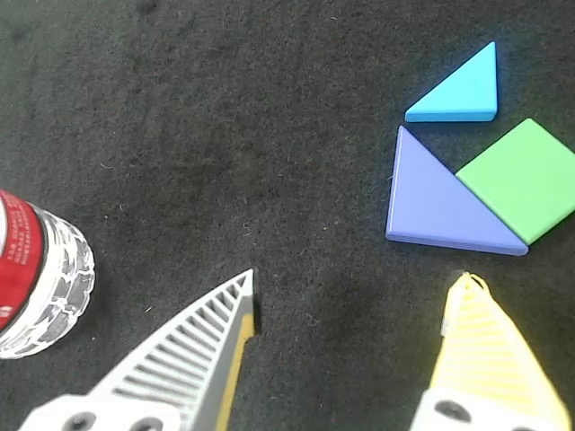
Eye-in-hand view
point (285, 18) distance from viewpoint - 20.6 cm.
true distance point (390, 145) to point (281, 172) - 4.7 cm.
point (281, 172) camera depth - 17.7 cm.
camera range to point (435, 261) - 15.0 cm.
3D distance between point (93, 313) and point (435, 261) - 13.9 cm.
